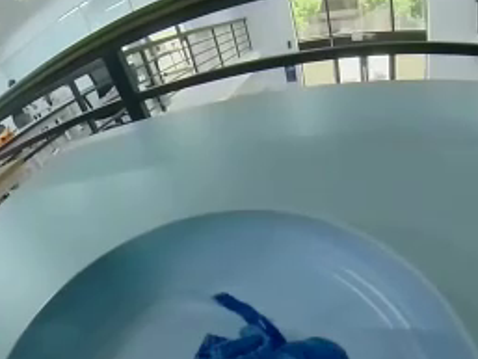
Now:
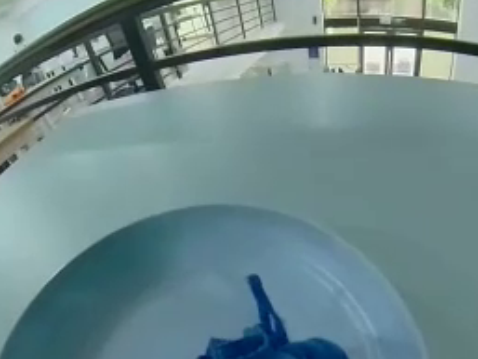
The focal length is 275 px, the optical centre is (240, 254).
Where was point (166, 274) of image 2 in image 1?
[167, 289]
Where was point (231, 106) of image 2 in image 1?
[218, 125]
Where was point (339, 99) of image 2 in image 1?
[323, 105]
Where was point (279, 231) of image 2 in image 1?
[284, 230]
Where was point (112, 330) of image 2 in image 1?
[113, 354]
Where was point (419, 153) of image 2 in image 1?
[411, 145]
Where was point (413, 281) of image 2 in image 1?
[430, 266]
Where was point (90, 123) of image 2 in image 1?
[80, 155]
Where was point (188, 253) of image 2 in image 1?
[189, 265]
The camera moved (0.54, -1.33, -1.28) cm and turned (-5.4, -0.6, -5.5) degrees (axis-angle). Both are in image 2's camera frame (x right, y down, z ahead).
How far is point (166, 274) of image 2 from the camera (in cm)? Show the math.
Same point in image 1: (167, 289)
Lens distortion: small
With the camera's turn undone = (167, 289) rotated by (5.4, 0.6, 5.5) degrees = (169, 256)
Parallax in y = 256 - 274 = -18 px
Pixels from centre = 256 - 254 = 2 px
Depth = (focal length · move down - pixels from centre · move ahead) / parallax = (275 · (-1.33) - 2 · (-1.28)) / (-18) = (-365.75 - (-2.56)) / (-18) = -363.19 / (-18) = 20.2 cm
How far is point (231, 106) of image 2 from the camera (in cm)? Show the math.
Same point in image 1: (218, 125)
Lens distortion: too large to triangulate
Estimated depth ≈ 42.4 cm
